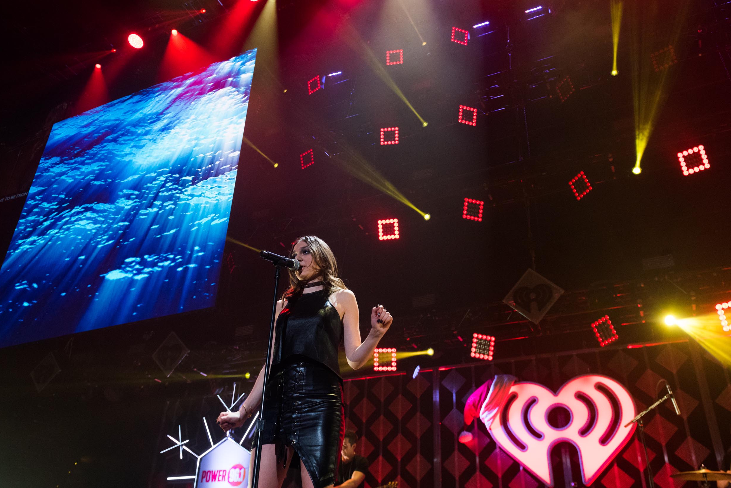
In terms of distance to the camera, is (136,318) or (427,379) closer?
(136,318)

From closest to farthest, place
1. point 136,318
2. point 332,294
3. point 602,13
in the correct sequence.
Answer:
point 332,294 → point 136,318 → point 602,13

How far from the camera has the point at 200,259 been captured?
4.37 meters

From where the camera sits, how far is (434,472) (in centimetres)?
708

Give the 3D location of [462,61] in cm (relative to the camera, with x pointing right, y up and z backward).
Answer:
(113, 212, -626)

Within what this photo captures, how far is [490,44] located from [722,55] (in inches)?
88.3

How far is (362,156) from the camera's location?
22.4ft

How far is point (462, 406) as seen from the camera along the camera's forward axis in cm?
737

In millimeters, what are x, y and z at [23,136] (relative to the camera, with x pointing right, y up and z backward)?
(-5080, 1601, -7997)

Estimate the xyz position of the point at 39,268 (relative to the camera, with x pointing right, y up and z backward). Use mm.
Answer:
(-3123, -235, -5141)

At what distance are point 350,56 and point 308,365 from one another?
5119 millimetres

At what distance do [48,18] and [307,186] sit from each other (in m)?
3.77

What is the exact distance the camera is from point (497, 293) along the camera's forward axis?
22.8 feet

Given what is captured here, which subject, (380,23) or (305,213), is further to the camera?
(305,213)

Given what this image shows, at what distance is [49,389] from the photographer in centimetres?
792

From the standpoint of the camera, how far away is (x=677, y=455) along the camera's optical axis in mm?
6168

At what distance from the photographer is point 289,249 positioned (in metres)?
7.84

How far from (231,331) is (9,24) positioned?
4941 mm

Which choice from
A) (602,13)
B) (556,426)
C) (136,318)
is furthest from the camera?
(556,426)

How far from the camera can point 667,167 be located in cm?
634

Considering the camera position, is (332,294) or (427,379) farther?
(427,379)

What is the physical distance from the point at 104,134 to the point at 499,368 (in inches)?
222

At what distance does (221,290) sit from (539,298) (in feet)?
14.4
